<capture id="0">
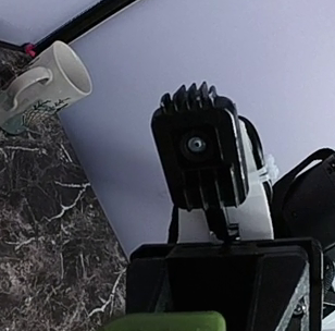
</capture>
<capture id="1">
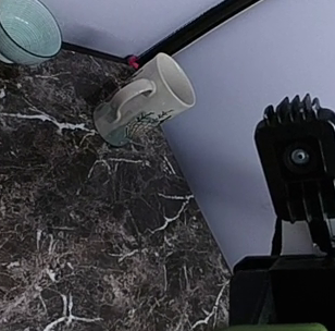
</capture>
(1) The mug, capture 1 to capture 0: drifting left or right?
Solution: left
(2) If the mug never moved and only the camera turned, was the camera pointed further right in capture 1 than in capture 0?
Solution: no
